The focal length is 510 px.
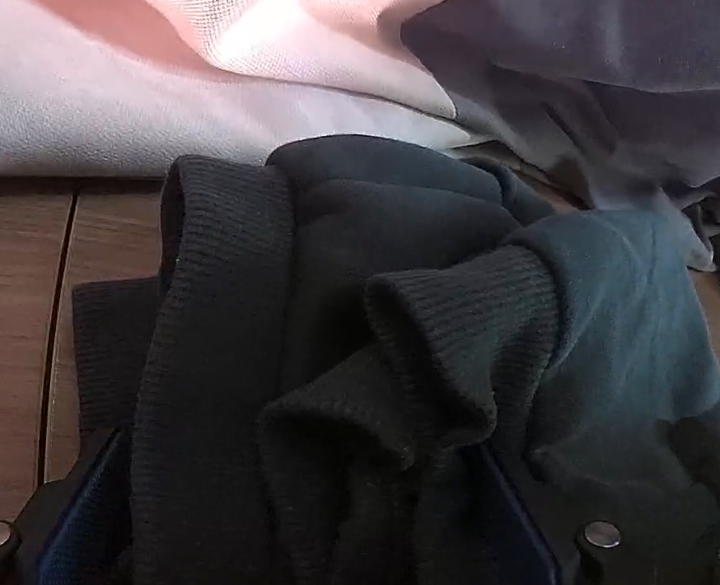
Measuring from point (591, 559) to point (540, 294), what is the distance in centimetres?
6.6

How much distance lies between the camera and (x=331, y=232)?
11.9 cm

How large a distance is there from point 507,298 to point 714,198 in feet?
1.607

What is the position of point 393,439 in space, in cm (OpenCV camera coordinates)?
(0.7, 2.9, 9.7)

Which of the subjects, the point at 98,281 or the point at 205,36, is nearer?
the point at 98,281

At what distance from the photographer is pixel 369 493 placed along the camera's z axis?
3.87 inches

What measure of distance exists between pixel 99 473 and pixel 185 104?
126 mm

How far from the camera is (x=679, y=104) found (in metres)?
0.249

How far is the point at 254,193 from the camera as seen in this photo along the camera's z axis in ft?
0.390

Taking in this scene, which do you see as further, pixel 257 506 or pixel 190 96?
pixel 190 96

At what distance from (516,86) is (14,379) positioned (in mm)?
272

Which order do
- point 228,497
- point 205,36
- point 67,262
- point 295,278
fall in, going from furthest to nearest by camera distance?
1. point 205,36
2. point 67,262
3. point 295,278
4. point 228,497

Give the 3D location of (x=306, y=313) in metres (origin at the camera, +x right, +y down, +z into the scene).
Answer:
(-0.012, 0.005, 0.110)

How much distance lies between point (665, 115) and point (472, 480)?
27.9 cm

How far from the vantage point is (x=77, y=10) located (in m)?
0.135

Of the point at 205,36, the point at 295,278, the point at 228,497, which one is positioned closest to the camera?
the point at 228,497

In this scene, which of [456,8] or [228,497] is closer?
[228,497]

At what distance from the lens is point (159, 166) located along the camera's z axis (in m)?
0.159

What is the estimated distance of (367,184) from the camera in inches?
5.01

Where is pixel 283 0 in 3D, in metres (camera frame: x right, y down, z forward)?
(-0.026, -0.113, 0.170)

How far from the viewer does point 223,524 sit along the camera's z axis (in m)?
0.090

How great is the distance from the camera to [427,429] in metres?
0.102

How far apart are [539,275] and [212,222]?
3.11 inches
